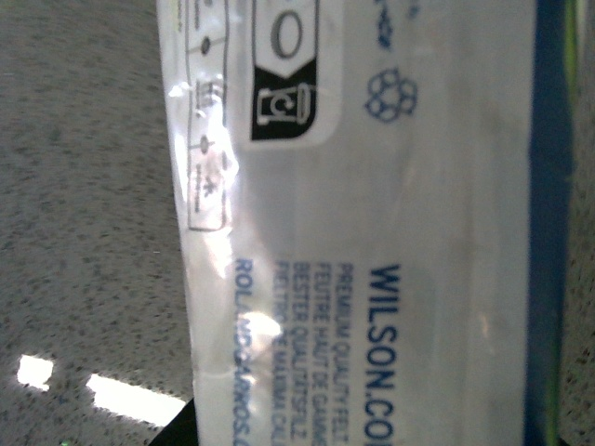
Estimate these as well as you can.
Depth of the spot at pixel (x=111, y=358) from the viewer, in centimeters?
About 16.5 centimeters
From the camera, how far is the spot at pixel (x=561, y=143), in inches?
About 2.8 inches
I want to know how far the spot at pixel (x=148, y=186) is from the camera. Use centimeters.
About 16.4 centimeters
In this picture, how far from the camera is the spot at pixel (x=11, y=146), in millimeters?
About 182 millimeters
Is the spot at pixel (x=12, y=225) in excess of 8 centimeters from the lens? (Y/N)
Y
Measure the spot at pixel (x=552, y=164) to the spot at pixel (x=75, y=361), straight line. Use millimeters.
About 195 millimeters
